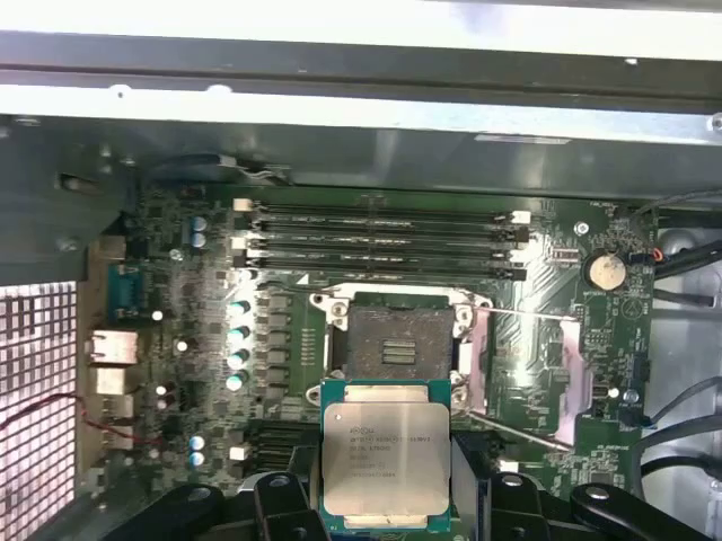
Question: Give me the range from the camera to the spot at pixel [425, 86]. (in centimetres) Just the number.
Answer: 10.3

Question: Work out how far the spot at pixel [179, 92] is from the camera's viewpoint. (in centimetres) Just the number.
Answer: 10.3

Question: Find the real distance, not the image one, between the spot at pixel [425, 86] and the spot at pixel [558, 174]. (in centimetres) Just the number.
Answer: 11.8

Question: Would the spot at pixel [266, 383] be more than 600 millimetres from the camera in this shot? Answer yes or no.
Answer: No.

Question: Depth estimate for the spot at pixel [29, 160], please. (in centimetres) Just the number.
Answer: 14.8

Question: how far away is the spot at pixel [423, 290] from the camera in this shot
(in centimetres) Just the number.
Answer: 25.3

